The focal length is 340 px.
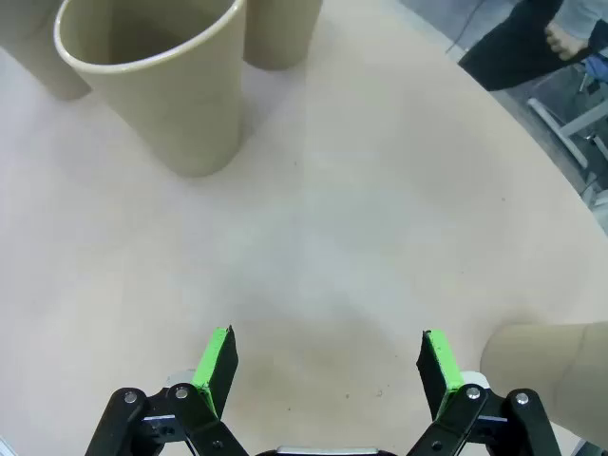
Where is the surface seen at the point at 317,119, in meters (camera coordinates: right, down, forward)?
(0.012, -0.102, 0.279)

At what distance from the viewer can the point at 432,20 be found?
139.7cm

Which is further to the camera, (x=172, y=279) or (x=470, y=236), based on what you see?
(x=470, y=236)

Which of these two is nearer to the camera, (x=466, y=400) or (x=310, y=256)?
(x=466, y=400)

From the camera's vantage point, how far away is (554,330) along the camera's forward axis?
204mm

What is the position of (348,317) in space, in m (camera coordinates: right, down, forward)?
(0.034, 0.061, 0.258)

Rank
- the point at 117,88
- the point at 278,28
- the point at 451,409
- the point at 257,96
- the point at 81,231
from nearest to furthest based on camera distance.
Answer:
1. the point at 451,409
2. the point at 117,88
3. the point at 278,28
4. the point at 81,231
5. the point at 257,96

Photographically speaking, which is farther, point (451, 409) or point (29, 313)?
point (29, 313)

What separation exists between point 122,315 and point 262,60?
0.784 feet

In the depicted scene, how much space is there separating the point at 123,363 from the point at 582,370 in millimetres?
323

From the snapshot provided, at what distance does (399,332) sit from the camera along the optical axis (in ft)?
0.859

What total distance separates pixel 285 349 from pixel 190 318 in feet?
0.248

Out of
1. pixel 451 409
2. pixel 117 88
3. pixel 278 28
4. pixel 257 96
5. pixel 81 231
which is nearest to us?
pixel 451 409

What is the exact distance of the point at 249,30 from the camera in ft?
0.741

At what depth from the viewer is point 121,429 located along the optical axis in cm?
7.1

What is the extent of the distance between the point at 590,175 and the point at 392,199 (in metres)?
1.958

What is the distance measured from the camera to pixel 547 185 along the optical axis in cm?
30.4

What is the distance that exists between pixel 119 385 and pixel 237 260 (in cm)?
14.2

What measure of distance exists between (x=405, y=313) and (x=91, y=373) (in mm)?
263

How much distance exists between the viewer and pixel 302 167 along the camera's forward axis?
27.1 centimetres

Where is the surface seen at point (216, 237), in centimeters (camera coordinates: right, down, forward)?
(-6.7, -0.1, 25.5)

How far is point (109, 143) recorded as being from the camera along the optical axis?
0.253m

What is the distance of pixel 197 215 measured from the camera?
25.5 centimetres
